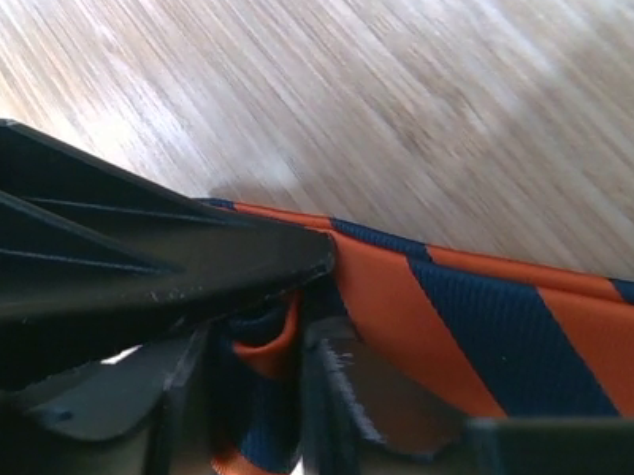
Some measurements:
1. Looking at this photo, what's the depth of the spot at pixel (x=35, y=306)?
3.6 inches
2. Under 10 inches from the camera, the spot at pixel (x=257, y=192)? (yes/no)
yes
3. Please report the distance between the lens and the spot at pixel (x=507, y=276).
4.5 inches
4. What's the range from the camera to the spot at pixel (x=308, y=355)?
4.5 inches
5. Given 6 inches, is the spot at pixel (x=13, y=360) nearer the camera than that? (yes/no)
yes
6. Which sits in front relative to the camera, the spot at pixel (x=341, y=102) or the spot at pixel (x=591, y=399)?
the spot at pixel (x=591, y=399)
